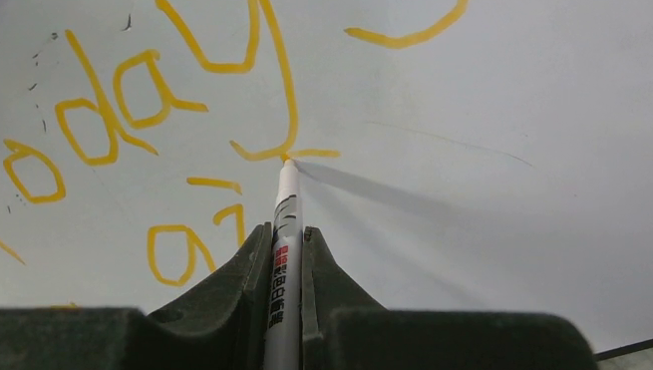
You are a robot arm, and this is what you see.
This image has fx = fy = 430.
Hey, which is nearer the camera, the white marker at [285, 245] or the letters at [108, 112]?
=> The white marker
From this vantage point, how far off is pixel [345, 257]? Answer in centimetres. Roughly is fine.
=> 21 cm
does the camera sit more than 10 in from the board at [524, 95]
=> No
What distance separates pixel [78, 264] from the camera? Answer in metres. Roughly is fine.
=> 0.22 m
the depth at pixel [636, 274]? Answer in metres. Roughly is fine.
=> 0.21 m
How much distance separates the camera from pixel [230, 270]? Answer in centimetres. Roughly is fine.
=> 10 cm
